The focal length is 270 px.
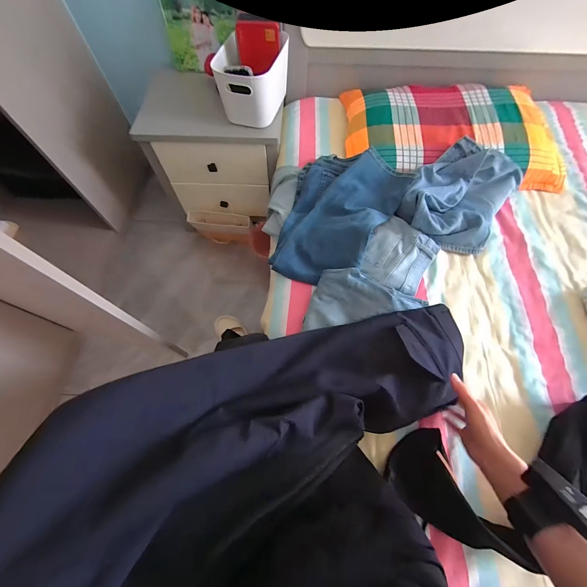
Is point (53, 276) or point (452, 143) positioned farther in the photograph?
point (452, 143)

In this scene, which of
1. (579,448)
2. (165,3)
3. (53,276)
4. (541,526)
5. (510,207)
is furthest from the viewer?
(165,3)

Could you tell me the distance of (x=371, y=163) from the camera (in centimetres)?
75.9

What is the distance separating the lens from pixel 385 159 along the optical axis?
768 mm

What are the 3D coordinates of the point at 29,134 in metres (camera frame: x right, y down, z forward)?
(-0.831, -0.501, 0.841)

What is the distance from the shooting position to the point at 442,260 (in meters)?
0.707

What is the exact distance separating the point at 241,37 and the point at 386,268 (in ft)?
2.503

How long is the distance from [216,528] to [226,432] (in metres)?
0.130

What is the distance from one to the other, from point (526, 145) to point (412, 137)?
1.083 ft

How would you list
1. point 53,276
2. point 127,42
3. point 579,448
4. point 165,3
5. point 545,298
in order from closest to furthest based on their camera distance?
1. point 53,276
2. point 579,448
3. point 545,298
4. point 165,3
5. point 127,42

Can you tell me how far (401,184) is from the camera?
75.0 cm

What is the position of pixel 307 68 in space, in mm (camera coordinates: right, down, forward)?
(48, -763, 905)

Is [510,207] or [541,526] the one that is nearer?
[541,526]

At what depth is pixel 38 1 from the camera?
0.847 meters

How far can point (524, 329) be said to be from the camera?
2.069 ft

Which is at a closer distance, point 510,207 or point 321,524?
point 321,524

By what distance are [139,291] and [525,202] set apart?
1.316 metres

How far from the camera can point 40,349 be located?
1.038 meters

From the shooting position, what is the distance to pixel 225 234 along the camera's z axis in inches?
42.85

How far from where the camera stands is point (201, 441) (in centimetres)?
34.6

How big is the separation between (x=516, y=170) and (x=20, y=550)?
1.142 m

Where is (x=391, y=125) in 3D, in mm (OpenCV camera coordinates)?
(296, -507, 807)

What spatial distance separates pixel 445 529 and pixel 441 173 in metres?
0.800
